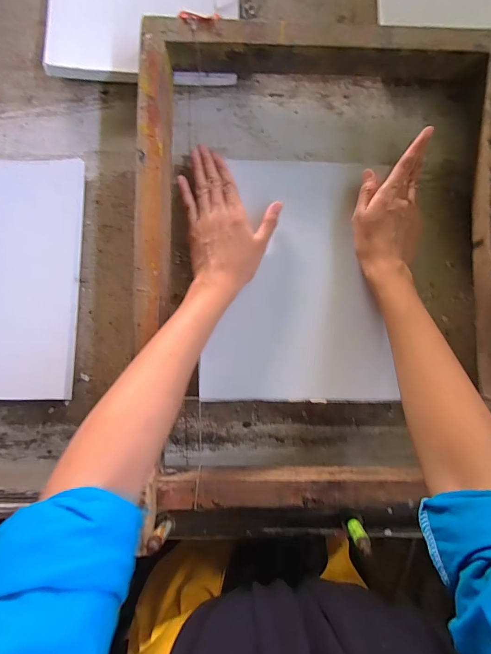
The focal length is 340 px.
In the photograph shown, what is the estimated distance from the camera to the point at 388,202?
0.346 meters

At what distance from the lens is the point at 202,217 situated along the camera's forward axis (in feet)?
1.228

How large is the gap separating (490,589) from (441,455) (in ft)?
0.293

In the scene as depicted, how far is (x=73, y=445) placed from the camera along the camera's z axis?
24.2 cm

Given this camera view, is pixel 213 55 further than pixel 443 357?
Yes

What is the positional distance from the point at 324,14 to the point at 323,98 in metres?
0.112

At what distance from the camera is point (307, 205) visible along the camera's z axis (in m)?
0.394

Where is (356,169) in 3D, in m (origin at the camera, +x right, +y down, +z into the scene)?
(0.130, -0.183, 0.388)

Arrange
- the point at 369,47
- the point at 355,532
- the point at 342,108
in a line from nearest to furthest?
the point at 355,532 < the point at 369,47 < the point at 342,108

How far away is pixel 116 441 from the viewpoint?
0.243 m

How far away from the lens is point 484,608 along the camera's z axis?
0.177m

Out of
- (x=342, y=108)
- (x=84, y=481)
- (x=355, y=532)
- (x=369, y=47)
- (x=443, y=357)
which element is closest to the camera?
(x=84, y=481)

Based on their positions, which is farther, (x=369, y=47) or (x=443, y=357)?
(x=369, y=47)

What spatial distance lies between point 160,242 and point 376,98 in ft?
1.039

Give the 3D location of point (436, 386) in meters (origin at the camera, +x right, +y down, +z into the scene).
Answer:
(0.158, 0.049, 0.269)

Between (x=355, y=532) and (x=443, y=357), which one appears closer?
(x=443, y=357)

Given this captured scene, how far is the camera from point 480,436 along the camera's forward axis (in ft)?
0.774

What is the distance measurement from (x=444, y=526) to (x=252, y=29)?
49.8 centimetres

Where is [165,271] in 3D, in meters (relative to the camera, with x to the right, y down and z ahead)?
(-0.083, -0.058, 0.367)

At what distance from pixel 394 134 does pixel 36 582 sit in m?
0.508

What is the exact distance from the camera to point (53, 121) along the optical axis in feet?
1.381

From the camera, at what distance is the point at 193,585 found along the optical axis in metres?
0.383

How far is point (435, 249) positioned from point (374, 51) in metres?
0.224
